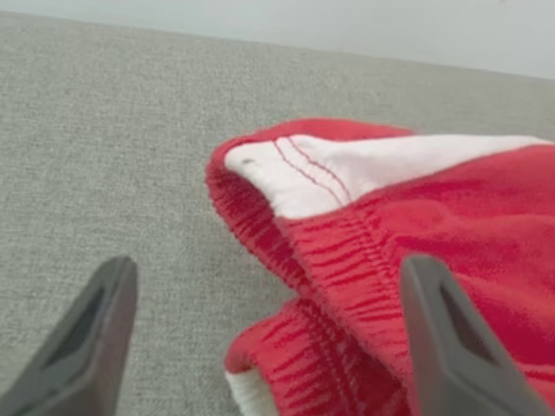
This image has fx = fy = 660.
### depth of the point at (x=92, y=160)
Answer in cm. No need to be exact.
23 cm

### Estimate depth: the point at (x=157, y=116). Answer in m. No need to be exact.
0.26 m

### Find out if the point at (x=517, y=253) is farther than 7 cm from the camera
Yep

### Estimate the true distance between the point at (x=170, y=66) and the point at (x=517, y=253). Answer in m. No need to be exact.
0.21 m

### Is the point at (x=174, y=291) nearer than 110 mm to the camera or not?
Nope

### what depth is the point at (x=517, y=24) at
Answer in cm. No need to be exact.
56 cm

